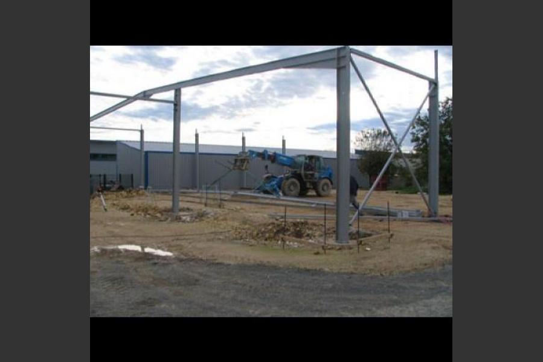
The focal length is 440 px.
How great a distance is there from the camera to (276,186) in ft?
81.9

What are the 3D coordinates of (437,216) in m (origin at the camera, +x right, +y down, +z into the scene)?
(5.81, 1.24, 15.54)

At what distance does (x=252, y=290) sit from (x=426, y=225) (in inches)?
350

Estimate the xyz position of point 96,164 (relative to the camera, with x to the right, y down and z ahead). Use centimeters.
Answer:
(-2138, -203, 5414)

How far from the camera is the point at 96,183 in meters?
32.0

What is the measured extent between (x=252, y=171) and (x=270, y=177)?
12.4 m

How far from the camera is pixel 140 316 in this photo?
580 cm

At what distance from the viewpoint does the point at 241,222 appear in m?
15.2

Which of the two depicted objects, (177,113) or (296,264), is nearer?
(296,264)

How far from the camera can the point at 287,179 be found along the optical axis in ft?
82.1

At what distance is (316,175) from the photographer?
25.4 m

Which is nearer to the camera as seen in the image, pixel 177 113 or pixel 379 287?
pixel 379 287

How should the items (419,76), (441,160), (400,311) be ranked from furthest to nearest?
1. (441,160)
2. (419,76)
3. (400,311)

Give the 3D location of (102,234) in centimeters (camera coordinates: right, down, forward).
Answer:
(-472, 150, 1243)

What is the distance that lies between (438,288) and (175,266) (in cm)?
477

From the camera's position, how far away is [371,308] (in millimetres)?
6118

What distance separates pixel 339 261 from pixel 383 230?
4327 millimetres

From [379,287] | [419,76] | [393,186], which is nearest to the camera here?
[379,287]

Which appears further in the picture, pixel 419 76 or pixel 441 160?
pixel 441 160

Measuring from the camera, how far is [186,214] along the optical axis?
1658 centimetres

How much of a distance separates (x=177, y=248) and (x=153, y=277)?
255 cm

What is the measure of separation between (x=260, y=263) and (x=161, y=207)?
11496mm

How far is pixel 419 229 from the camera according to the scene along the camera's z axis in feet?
43.6
